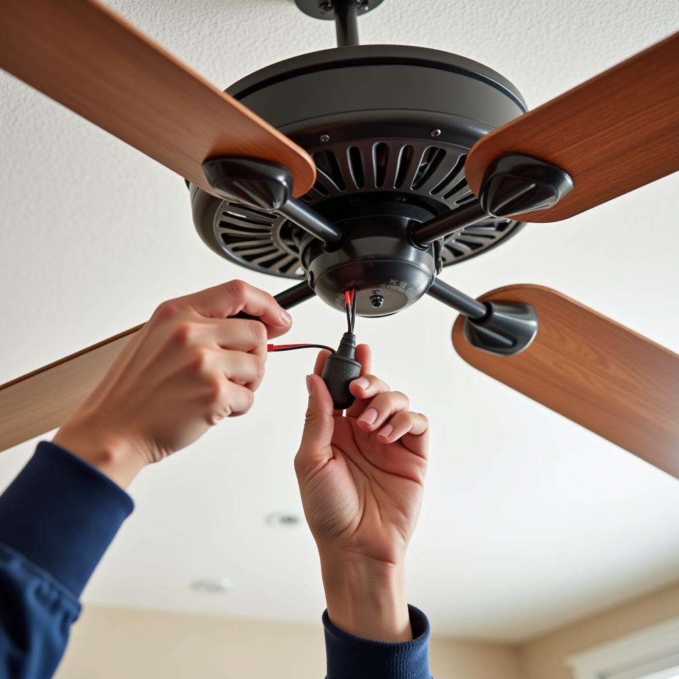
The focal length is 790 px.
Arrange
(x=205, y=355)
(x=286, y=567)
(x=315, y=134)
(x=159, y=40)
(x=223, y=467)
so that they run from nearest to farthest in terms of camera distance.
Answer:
1. (x=205, y=355)
2. (x=315, y=134)
3. (x=159, y=40)
4. (x=223, y=467)
5. (x=286, y=567)

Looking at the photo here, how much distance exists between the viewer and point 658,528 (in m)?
2.46

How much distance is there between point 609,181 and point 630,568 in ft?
8.23

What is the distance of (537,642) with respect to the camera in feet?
11.2

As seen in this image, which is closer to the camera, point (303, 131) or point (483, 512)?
point (303, 131)

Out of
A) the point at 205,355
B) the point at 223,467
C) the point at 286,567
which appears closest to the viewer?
the point at 205,355

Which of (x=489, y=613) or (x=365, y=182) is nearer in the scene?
(x=365, y=182)

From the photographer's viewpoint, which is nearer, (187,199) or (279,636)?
(187,199)

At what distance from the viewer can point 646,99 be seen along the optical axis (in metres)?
0.47

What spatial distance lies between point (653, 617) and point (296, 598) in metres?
1.34

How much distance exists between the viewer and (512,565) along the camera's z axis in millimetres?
2684

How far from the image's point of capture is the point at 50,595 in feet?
1.22

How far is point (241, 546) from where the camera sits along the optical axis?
247 cm

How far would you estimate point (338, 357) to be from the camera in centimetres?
66

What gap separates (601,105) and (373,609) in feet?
1.73

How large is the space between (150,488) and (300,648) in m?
1.37

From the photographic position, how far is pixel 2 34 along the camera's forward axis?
0.43 meters

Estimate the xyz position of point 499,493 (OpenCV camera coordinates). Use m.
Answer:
(0.45, 0.43, 2.22)

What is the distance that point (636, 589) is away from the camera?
2.93 m

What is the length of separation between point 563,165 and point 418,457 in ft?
1.25

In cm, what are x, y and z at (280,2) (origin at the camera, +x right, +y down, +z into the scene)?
(-7, -37, 87)

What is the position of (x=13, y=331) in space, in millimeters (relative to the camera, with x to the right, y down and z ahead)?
(-606, -15, 1461)

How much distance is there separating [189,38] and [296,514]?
5.26 feet
